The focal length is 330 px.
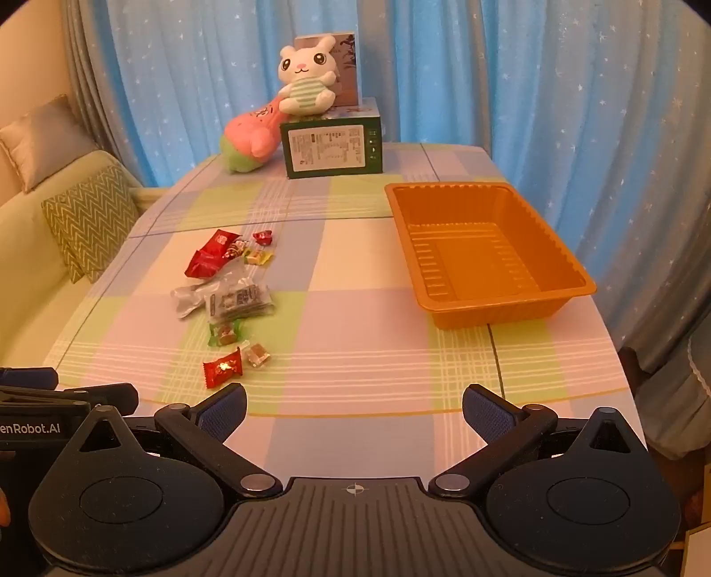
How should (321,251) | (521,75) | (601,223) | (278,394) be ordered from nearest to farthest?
(278,394), (321,251), (521,75), (601,223)

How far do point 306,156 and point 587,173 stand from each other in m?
0.80

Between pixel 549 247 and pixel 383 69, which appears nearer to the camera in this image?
pixel 549 247

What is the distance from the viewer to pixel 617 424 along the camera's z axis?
63 millimetres

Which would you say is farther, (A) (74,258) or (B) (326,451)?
(A) (74,258)

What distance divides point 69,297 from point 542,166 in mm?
1724

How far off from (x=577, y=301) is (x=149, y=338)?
1.862ft

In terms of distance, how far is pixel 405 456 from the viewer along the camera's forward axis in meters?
0.27

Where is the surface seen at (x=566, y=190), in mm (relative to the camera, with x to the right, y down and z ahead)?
(619, -341, 787)

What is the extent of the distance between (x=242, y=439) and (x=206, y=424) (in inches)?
8.51

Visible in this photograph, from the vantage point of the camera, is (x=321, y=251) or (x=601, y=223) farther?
(x=601, y=223)

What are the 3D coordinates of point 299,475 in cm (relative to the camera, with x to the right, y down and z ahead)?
(-4.7, 14.4, 25.7)

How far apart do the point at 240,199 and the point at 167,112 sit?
0.89 meters

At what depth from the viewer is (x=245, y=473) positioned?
60 mm

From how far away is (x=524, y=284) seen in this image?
0.40 metres

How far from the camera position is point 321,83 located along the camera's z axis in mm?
555

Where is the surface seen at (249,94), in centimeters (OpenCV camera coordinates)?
(-33.6, -68.6, 87.6)

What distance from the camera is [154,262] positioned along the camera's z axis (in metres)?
0.49

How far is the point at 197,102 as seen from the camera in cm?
96.8

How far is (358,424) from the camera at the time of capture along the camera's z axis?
29.0 cm

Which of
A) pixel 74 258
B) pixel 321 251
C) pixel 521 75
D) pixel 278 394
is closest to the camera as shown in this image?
pixel 278 394

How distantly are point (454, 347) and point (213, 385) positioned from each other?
10.15 inches

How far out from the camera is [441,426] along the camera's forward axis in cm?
28.1
